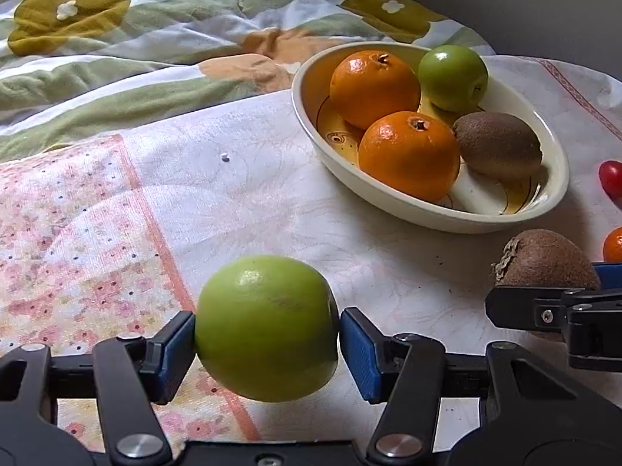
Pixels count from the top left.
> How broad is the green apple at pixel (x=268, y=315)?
0.044 metres.
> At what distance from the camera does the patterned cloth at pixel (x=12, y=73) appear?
0.643 metres.
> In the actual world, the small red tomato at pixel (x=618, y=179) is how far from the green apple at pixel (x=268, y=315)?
0.332 metres.
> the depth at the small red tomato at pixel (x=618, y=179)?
0.277 metres.
